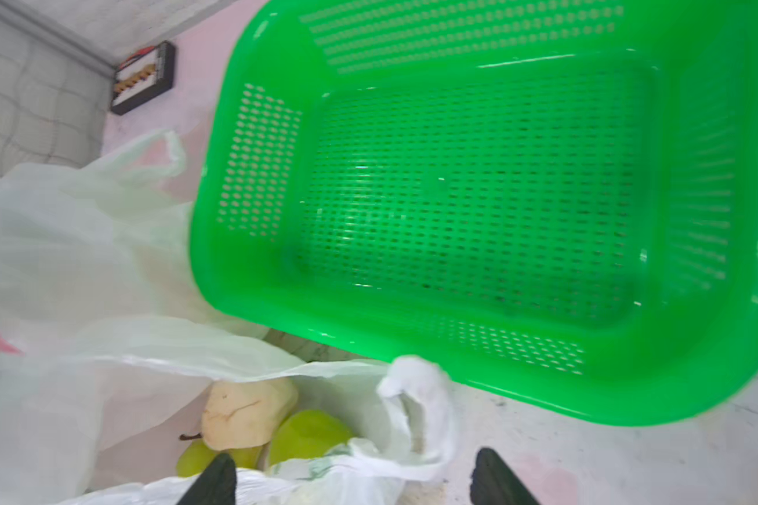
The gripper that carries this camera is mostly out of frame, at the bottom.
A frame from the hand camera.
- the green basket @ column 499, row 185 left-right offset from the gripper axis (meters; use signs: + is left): -0.12
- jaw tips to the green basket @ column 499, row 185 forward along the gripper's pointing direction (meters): 0.24
